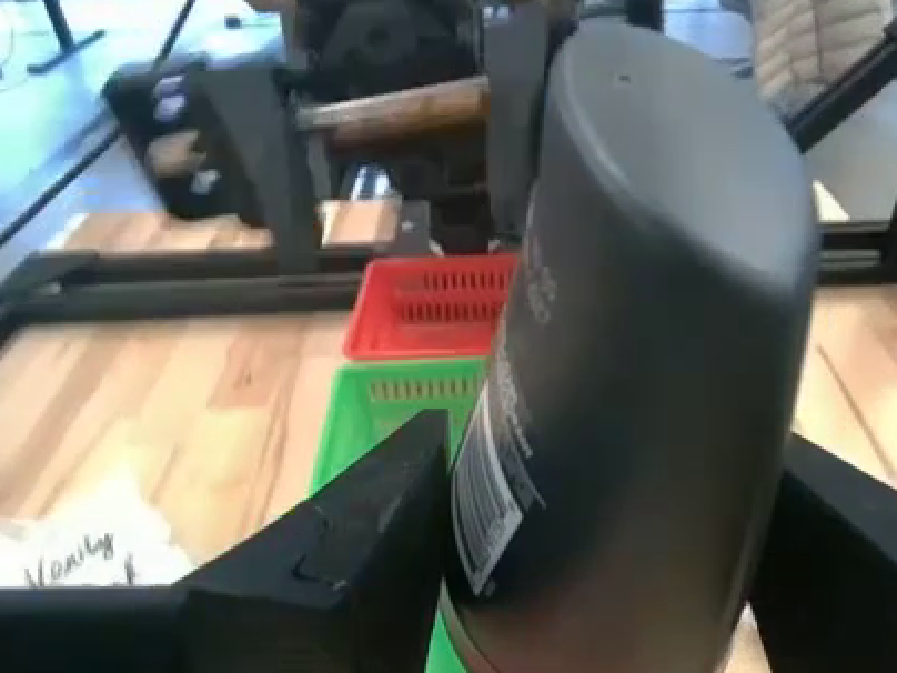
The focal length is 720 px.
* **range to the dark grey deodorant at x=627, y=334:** 6.3 cm
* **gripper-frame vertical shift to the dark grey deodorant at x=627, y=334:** Up by 3.3 cm
